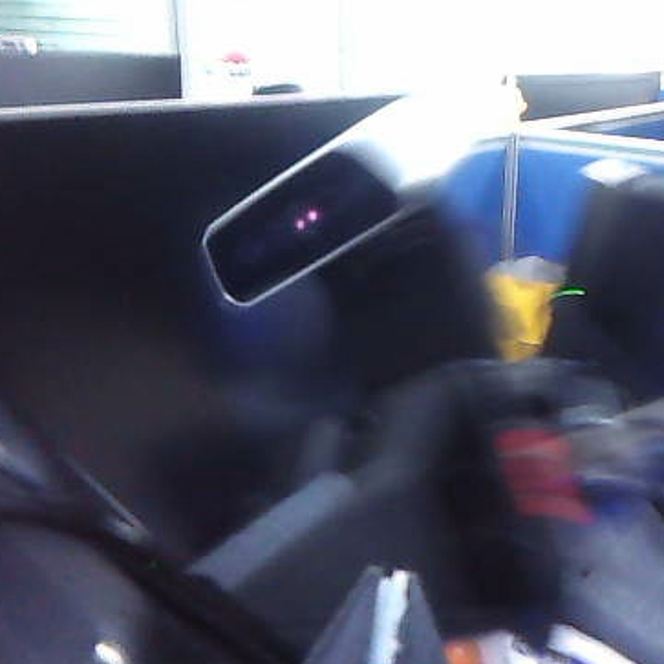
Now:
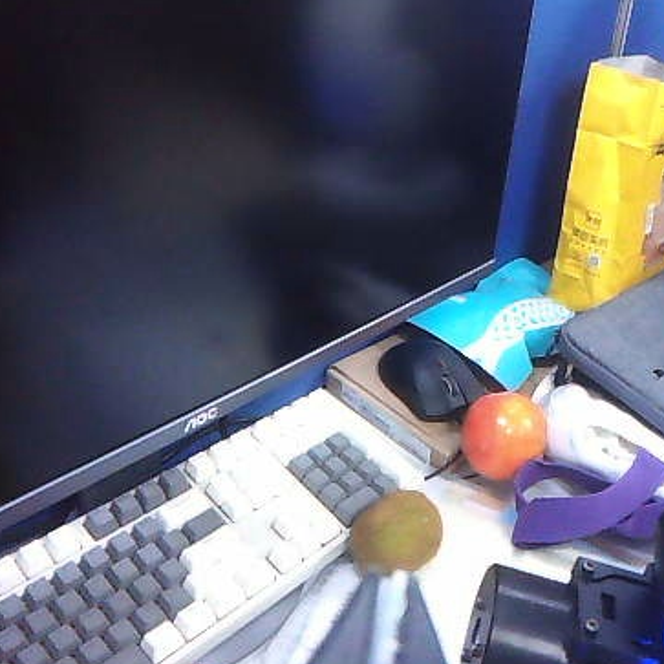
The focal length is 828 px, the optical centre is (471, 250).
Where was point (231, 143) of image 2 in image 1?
[127, 415]
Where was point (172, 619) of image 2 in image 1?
out of view
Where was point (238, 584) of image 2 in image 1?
out of view
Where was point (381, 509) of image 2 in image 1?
out of view
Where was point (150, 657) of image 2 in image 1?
out of view
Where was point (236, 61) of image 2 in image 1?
[129, 339]
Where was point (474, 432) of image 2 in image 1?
out of view
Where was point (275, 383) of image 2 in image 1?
hidden
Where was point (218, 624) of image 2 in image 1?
out of view
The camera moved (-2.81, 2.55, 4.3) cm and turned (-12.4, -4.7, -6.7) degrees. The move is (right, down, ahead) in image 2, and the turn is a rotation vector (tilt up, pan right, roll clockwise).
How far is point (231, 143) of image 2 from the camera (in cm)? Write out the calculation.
Match in image 1: (127, 415)
Lens distortion: small
Without the rotation = (127, 415) rotated by (12.4, 4.7, 6.7) degrees = (203, 196)
Shift in y = 196 - 143 = 53 px
Pixels from centre = 196 - 250 = -54 px
Depth = (focal length * move down - pixels from centre * move ahead) / shift = (828 * 2.55 - (-54) * 4.3) / 53 = (2111.4 - (-232.2)) / 53 = 2343.6 / 53 = 44.2 cm
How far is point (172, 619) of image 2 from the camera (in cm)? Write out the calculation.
Match in image 1: out of view, so can't triangulate
Estimated depth: about 55.4 cm
